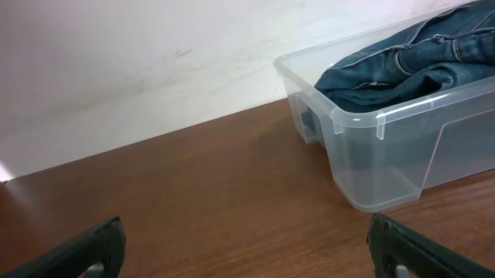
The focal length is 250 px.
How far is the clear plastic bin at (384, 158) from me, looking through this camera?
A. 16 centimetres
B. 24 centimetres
B
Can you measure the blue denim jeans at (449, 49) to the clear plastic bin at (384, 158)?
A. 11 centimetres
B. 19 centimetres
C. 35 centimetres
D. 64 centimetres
A
